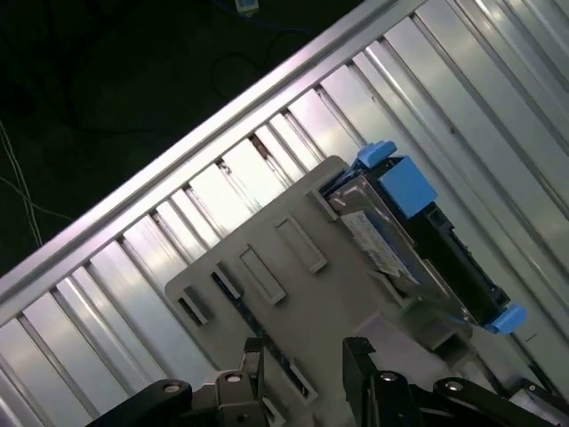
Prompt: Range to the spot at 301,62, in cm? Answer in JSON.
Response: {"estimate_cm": 34.0}

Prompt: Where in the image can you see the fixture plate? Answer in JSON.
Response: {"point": [347, 285]}

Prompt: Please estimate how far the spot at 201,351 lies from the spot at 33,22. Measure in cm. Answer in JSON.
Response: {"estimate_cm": 135.2}

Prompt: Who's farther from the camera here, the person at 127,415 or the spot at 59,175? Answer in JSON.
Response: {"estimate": null}

